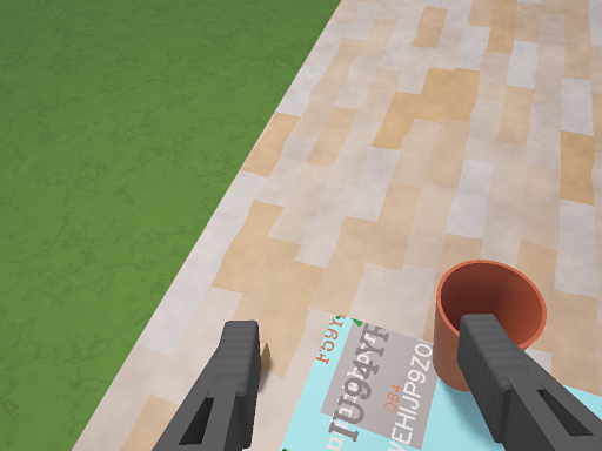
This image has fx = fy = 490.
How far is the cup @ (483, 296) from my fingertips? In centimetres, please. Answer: about 34.6 centimeters
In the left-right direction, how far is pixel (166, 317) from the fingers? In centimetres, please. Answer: 15.3 centimeters to the left
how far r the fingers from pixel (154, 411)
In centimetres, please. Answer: about 39.0 centimeters
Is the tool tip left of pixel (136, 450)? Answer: no
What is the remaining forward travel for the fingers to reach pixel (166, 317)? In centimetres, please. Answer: about 34.2 centimeters
